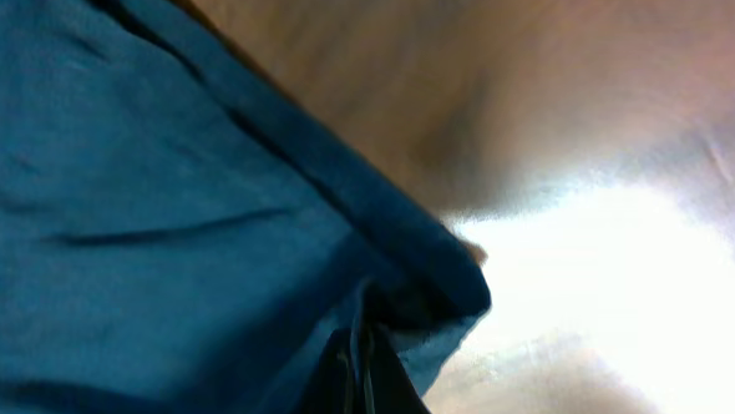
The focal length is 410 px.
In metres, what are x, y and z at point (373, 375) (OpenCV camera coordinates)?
(0.001, 0.029, 0.069)

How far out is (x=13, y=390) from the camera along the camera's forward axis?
16.7 cm

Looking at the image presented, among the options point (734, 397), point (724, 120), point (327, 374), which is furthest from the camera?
point (734, 397)

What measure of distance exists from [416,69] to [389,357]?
0.224 feet

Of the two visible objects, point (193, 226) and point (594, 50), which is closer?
point (594, 50)

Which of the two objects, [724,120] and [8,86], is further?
[8,86]

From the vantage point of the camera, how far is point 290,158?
4.74 inches

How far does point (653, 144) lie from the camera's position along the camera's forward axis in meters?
0.10

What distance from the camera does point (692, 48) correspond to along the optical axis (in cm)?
8.7

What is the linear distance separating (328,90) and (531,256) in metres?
0.07

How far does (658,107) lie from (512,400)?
0.10 m

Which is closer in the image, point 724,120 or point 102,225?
point 724,120

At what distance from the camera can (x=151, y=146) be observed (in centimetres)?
12.6

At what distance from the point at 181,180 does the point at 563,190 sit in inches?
4.44

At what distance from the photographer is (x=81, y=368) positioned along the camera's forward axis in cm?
16.0

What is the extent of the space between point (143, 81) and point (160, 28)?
0.02 meters

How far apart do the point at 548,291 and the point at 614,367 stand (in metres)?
0.03

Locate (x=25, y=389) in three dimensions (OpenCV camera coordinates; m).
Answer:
(-0.147, 0.078, 0.166)

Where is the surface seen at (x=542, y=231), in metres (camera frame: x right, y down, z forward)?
(0.047, 0.007, 0.111)

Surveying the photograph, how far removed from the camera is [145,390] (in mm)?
160

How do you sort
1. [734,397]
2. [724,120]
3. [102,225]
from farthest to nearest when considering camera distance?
1. [102,225]
2. [734,397]
3. [724,120]

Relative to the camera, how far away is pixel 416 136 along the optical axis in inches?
4.29

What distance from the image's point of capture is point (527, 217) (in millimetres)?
110
